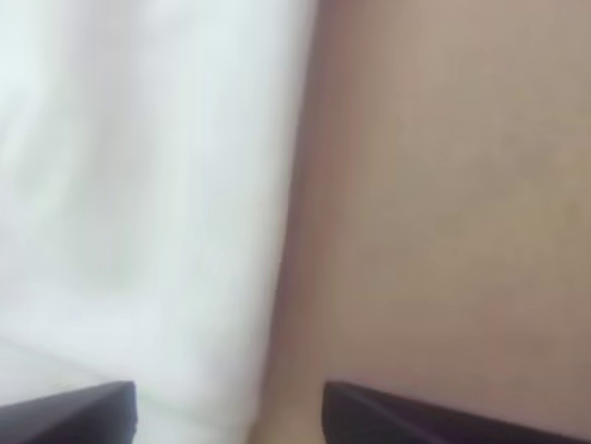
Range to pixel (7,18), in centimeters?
approx. 14.9 centimeters
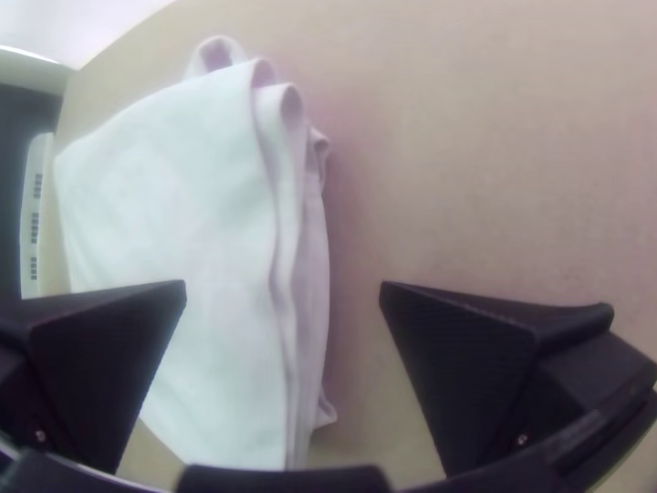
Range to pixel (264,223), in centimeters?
approx. 10.3 centimeters
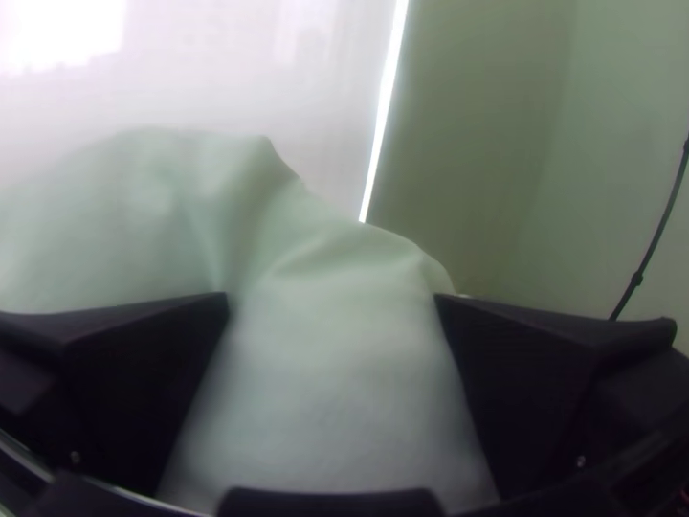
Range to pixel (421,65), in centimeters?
approx. 50.1 centimeters
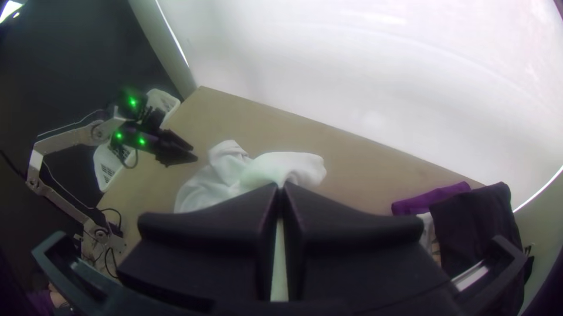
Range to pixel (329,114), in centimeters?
approx. 69.1 centimeters
